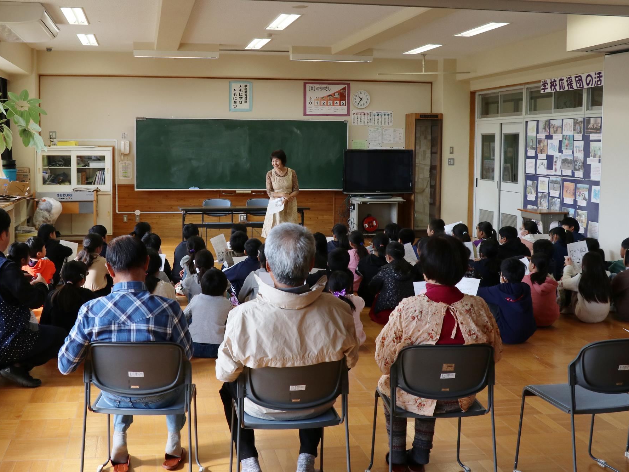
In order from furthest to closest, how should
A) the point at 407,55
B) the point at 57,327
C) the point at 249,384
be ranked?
the point at 407,55, the point at 57,327, the point at 249,384

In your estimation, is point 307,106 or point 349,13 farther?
point 307,106

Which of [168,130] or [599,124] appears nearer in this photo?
[599,124]

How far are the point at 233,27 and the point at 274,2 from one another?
1696mm

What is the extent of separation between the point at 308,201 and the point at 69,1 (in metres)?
5.31

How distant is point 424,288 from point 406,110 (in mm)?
7579

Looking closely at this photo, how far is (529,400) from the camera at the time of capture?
3708mm

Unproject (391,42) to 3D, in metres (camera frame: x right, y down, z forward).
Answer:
(1.04, -2.60, 8.70)

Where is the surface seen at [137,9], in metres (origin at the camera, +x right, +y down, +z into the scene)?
(-1.80, -2.31, 6.63)

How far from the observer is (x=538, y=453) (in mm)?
3011

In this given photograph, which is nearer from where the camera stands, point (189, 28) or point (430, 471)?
point (430, 471)

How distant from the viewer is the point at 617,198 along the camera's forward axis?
6.63 meters

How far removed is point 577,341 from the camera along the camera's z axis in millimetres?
4872

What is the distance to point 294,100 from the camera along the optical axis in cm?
1044

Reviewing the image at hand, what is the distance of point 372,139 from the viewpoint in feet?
35.2

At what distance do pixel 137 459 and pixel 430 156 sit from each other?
8622 mm

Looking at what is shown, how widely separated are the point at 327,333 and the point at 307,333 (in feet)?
0.24

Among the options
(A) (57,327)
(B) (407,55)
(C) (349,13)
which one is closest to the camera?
(A) (57,327)

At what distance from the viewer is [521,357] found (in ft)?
14.7

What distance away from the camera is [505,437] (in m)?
3.18

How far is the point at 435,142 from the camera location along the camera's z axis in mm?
10696

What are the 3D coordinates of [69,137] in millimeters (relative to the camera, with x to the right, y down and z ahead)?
(-3714, -1489, 9896)

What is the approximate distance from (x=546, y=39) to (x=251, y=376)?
281 inches
